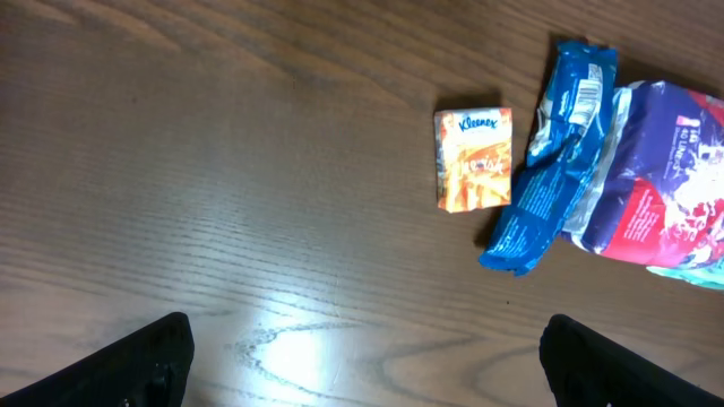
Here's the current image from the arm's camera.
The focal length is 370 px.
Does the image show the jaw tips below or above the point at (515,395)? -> above
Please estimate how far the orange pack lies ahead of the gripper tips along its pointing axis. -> 18 cm
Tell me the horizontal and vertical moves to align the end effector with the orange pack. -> right 8 cm, then up 0 cm
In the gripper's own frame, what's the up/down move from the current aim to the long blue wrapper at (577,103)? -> up 2 cm
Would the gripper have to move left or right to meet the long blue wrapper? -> right
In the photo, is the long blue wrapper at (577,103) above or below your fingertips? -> above
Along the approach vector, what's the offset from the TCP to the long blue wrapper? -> 20 cm
